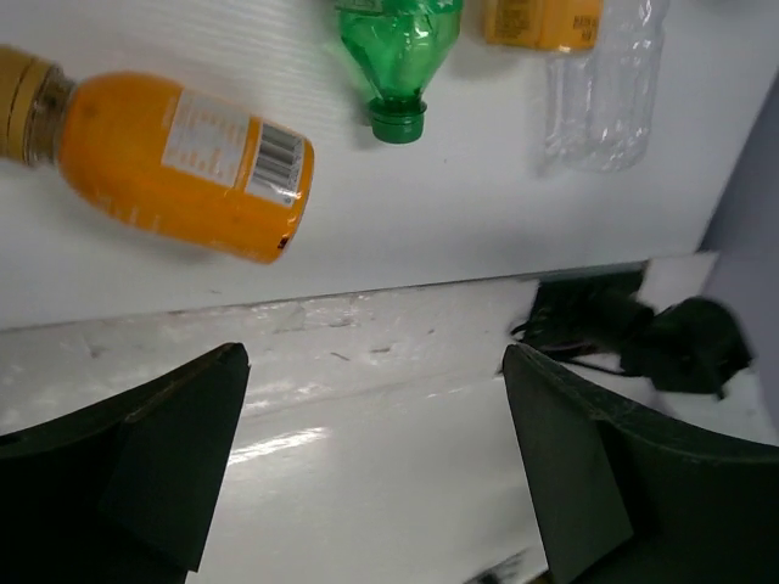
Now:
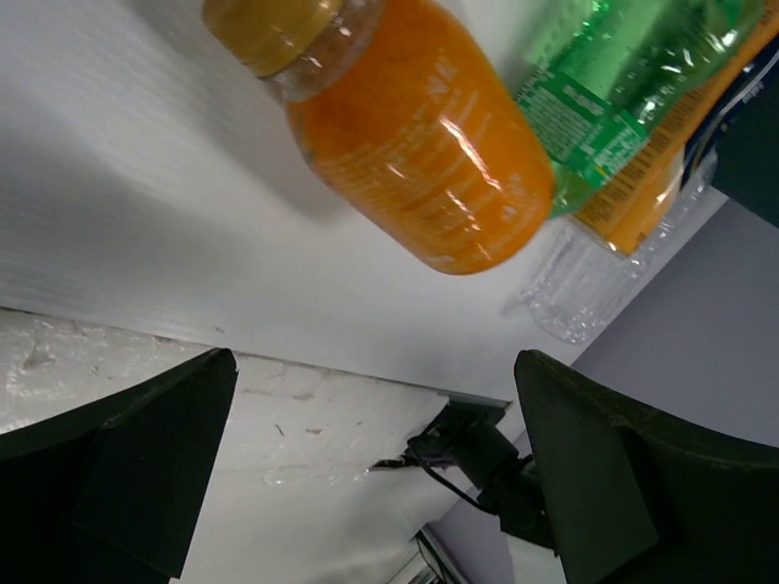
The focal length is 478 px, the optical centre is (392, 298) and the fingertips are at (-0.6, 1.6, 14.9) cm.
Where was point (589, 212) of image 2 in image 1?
[507, 31]
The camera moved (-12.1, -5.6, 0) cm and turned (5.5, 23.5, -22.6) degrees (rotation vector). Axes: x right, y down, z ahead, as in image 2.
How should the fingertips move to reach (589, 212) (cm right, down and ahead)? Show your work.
In image 1: (507, 31)
Lens distortion: small
With the camera's turn undone = (507, 31) rotated by (-5.5, -23.5, 22.6) degrees = (389, 121)
Shift in x = 389 - 589 = -200 px
Pixels from centre = 389 - 392 = -3 px
Depth = (focal length · move right - pixels from centre · move ahead) / shift = (478 · (-12.1) - (-3) · 0) / (-200) = (-5783.8 - 0) / (-200) = -5783.8 / (-200) = 28.9 cm
Right of the camera = (x - centre x) · depth / focal length = (589 - 392) · 28.9 / 478 = 11.9 cm
Down from the camera = (y - centre y) · depth / focal length = (212 - 298) · 28.9 / 478 = -5.2 cm
From the fingertips = (right, down, depth) - fingertips = (11.9, -5.2, 28.9) - (-0.6, 1.6, 14.9) = (12.5, -6.8, 14.0) cm
Would the fingertips close on that exact spot? no
